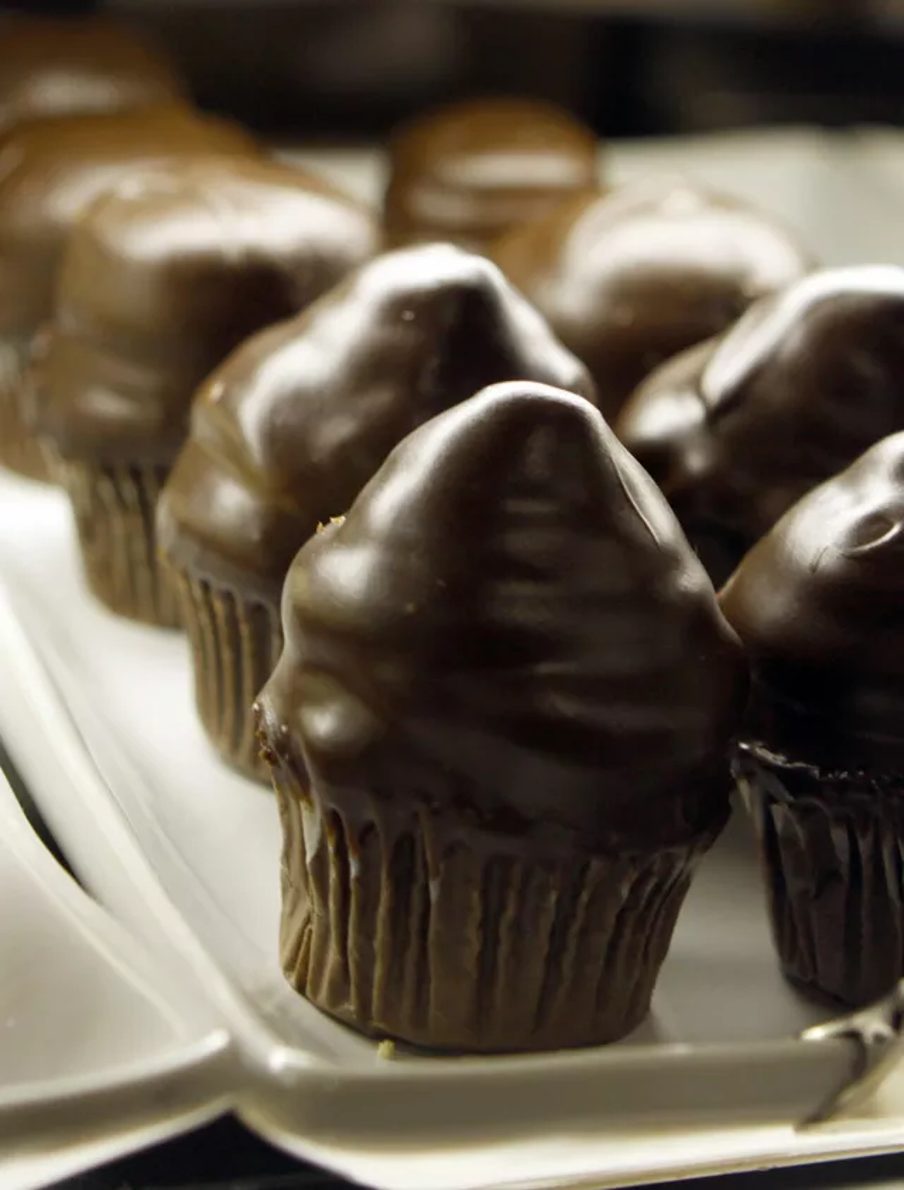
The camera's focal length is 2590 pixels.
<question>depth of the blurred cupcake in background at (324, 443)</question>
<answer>about 397 millimeters</answer>
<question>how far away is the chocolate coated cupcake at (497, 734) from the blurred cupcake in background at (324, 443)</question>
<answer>about 78 millimeters</answer>
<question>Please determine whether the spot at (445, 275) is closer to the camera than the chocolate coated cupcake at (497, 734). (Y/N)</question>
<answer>N</answer>
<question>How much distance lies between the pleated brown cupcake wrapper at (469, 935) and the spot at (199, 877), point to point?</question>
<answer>about 55 millimeters</answer>
